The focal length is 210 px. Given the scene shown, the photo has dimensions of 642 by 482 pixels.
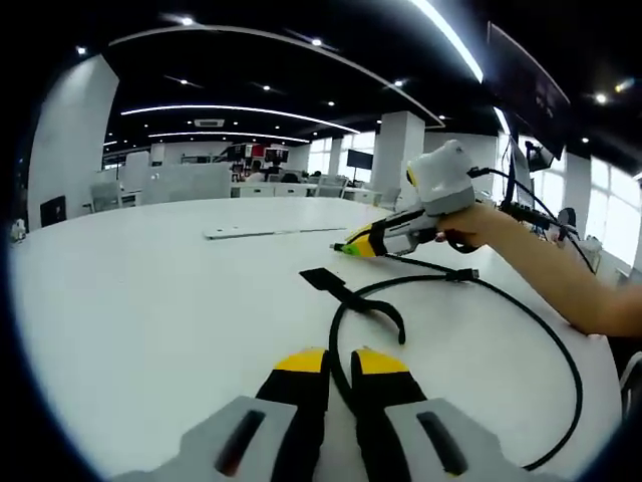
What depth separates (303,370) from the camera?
0.08 metres

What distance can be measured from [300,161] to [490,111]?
16.681 feet

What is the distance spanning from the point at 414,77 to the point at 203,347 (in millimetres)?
4063

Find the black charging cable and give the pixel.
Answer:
(409,279)

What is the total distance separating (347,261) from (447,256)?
0.21 metres

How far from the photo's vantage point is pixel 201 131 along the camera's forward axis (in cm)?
467.9

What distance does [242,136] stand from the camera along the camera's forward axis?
17.641 ft

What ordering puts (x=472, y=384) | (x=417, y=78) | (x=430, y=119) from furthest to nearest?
(x=430, y=119)
(x=417, y=78)
(x=472, y=384)

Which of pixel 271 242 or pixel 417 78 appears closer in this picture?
pixel 271 242

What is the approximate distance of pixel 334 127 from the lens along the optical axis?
16.622 feet

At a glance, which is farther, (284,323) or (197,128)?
(197,128)

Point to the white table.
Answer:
(151, 291)

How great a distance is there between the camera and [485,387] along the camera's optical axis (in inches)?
3.68

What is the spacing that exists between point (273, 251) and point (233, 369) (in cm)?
20.5

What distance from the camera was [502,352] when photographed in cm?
12.3

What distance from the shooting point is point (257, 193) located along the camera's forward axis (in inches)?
88.42

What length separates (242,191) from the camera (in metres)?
2.13

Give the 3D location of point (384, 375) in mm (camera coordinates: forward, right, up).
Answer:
(80, 21, -55)

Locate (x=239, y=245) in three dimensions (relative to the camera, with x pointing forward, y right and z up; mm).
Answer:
(297, -149, 5)
